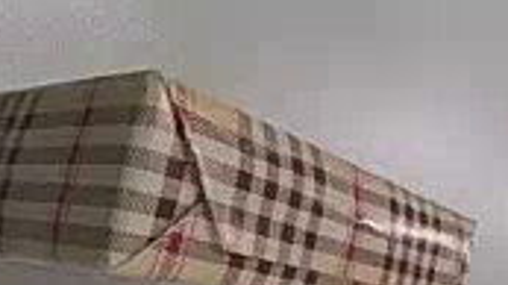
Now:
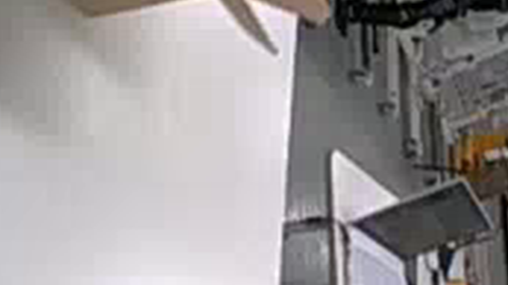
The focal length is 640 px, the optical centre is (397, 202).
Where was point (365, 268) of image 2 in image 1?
out of view
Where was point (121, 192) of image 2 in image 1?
out of view
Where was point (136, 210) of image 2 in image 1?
out of view
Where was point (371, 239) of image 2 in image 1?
out of view
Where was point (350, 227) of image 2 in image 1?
out of view
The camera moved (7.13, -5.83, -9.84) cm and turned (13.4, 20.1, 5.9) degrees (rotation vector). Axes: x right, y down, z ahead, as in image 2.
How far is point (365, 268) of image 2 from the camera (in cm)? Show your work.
Match in image 1: out of view, so can't triangulate
Estimated depth: about 123.7 cm
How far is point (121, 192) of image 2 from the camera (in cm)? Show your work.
Match in image 1: out of view, so can't triangulate
Estimated depth: about 43.8 cm
